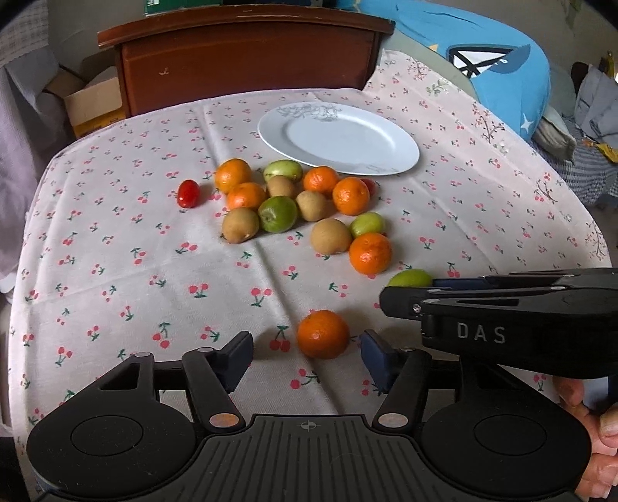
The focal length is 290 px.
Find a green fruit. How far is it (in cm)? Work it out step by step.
Location: (277, 213)
Endpoints: (260, 219), (297, 209)
Span in the image = √((297 - 260)² + (219 - 209)²) = 38 px
True span ≈ 3.0 cm
Depth = focal length × true span / span in the image = 290 × 3.0 / 38 = 22.9 cm
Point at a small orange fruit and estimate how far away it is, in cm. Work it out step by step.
Location: (323, 335)
Endpoints: (296, 334), (349, 334)
Span in the image = 349 - 296 = 53 px
True span ≈ 3.0 cm
Depth = focal length × true span / span in the image = 290 × 3.0 / 53 = 16.4 cm
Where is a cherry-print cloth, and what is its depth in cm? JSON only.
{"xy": [123, 272], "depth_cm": 19.1}
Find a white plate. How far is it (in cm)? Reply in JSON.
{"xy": [346, 138], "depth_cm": 34.4}
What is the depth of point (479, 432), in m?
0.050
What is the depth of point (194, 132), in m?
0.332
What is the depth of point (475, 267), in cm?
22.9
